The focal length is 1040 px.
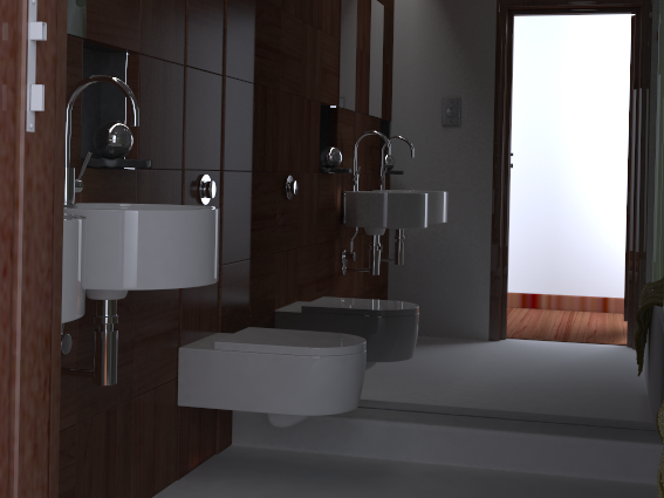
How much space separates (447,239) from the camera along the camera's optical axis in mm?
3587

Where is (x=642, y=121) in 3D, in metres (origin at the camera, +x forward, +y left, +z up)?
(3.39, -1.02, 0.42)

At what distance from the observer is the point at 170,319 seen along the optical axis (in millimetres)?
3130

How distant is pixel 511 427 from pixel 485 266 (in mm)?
539

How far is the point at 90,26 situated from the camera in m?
2.57

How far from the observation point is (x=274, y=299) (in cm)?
376

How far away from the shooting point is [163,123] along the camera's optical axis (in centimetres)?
301

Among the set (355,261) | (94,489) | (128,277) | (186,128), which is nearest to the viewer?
(128,277)

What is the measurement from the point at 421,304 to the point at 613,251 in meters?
0.67

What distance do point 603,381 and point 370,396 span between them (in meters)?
0.80

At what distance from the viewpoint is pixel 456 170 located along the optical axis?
3.56 m

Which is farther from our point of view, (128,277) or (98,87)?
(98,87)

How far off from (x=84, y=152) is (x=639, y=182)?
1.79m

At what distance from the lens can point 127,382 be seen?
9.40 ft

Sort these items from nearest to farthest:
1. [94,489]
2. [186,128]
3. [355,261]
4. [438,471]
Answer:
[94,489], [186,128], [438,471], [355,261]

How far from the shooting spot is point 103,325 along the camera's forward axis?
237cm

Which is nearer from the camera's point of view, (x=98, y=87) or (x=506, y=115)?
(x=98, y=87)

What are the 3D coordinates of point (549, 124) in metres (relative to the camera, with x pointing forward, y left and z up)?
(3.47, -0.73, 0.42)

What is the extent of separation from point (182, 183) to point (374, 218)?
78 cm

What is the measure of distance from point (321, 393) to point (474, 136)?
1.06 m

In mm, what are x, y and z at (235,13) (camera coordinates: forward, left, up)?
(3513, 328, 805)

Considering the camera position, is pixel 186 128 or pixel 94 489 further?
pixel 186 128

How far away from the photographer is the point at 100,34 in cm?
262
